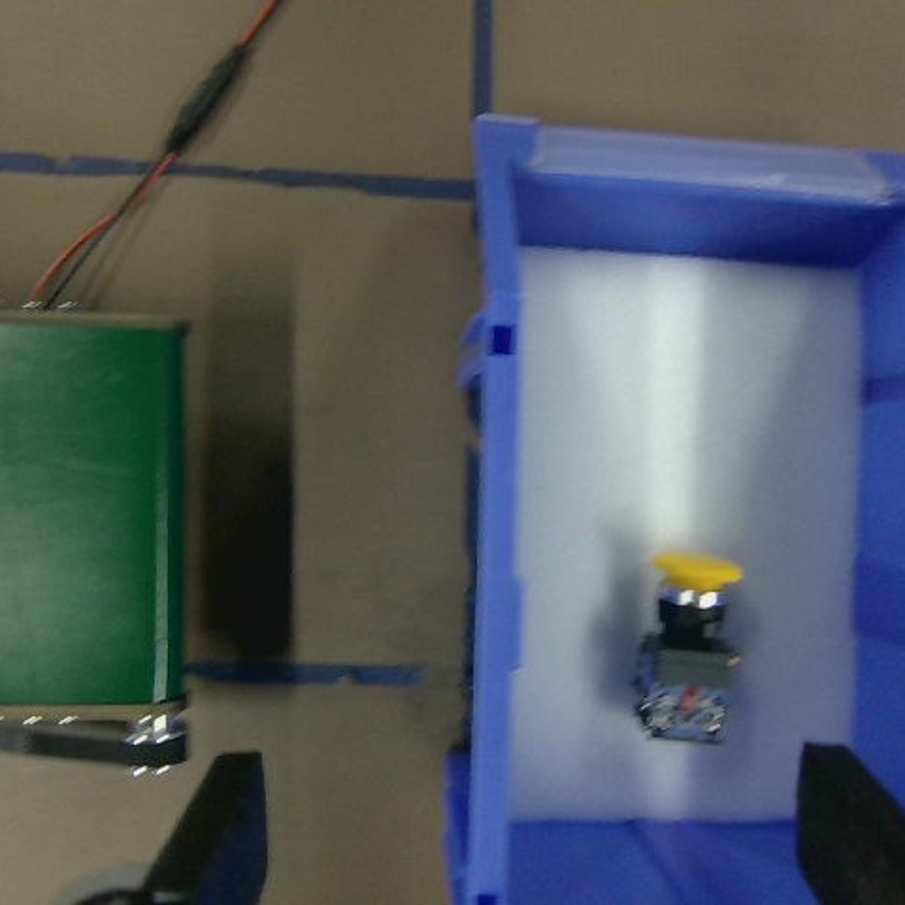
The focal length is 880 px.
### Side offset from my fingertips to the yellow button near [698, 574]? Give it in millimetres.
Right by 85 mm

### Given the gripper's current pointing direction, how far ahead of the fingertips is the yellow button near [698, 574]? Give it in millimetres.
207 mm

